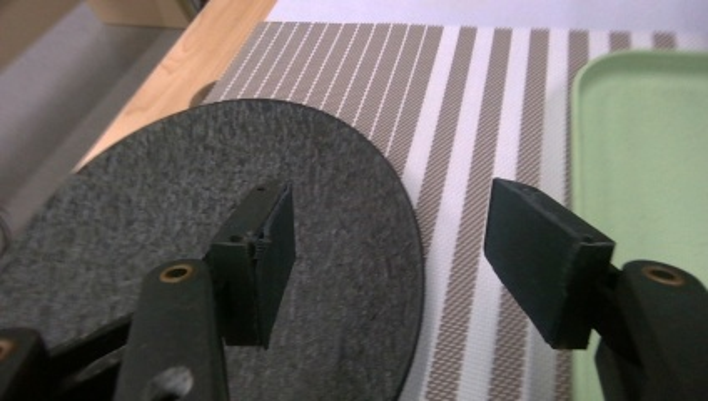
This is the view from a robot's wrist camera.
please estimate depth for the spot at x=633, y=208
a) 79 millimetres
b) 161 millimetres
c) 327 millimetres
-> b)
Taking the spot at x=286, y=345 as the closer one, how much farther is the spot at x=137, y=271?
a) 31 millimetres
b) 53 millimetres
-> a)
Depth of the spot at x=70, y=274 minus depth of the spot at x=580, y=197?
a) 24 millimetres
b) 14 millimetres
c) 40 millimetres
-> a)
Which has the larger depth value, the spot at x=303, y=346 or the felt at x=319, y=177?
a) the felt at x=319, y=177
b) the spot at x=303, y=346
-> a)
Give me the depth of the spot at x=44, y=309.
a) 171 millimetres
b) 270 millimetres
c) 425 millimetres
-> a)
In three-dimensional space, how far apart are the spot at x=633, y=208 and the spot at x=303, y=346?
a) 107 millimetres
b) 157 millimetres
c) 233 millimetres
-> b)
